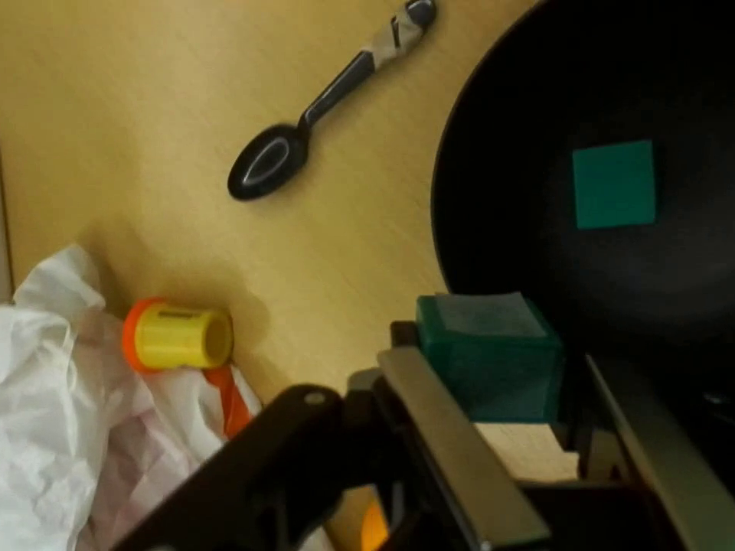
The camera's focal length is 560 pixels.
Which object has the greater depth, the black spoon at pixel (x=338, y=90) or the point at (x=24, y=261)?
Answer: point at (x=24, y=261)
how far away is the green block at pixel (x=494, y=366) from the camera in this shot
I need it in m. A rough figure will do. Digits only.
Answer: 0.14
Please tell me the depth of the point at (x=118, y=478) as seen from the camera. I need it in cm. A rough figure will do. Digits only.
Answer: 46
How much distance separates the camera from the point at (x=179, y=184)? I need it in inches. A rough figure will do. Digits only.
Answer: 15
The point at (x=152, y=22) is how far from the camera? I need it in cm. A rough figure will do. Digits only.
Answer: 37
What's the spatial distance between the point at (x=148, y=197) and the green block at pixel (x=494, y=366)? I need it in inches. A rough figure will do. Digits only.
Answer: 13
